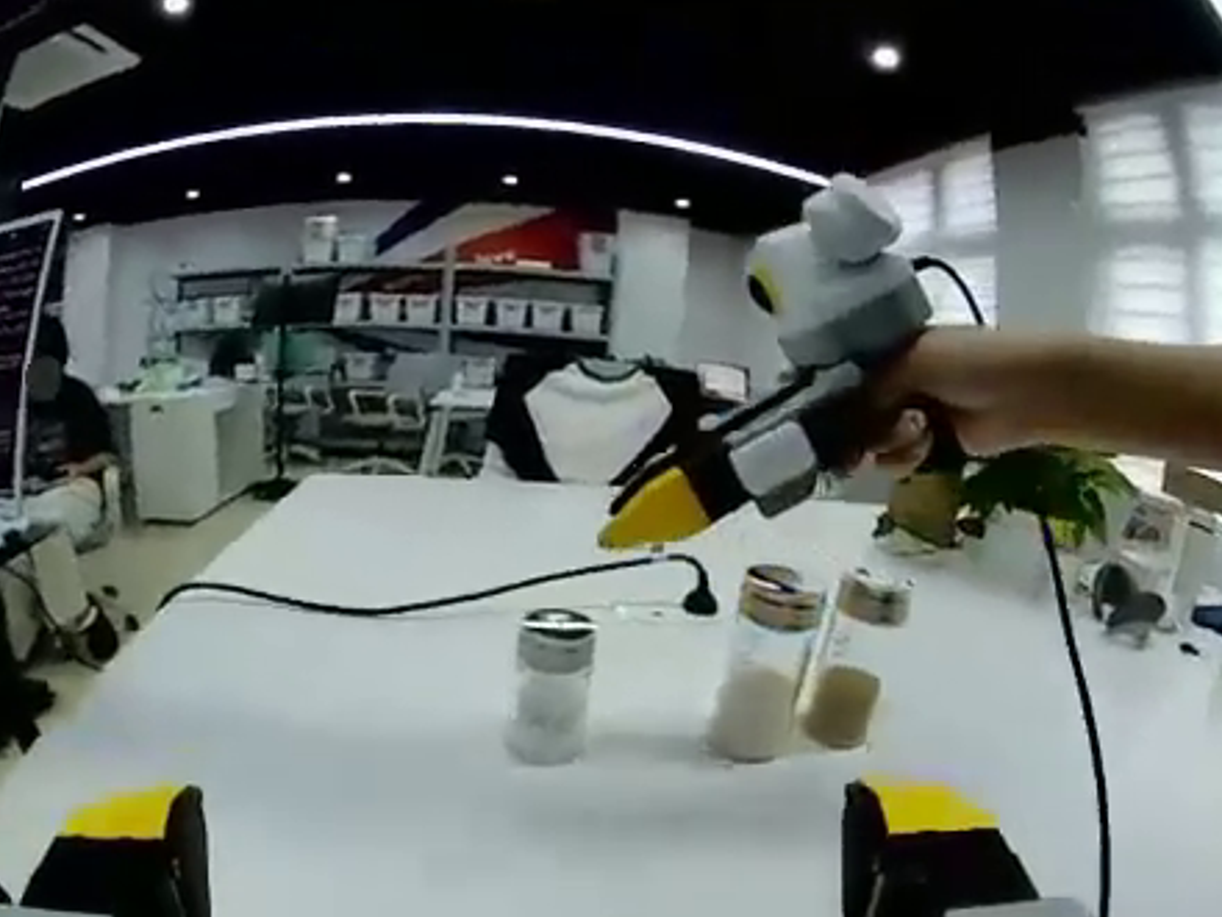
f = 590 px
Q1. Do you know how wide the silver-capped bottle is?
A1. From the image, the width of the silver-capped bottle is estimated at 4.0 cm.

Q2. Range to the jar?
A2. The camera depth at the jar is 33.1 cm.

Q3. What's the range from the camera to the silver-capped bottle?
A3. From where the picture was taken, the silver-capped bottle is about 32.4 cm away.

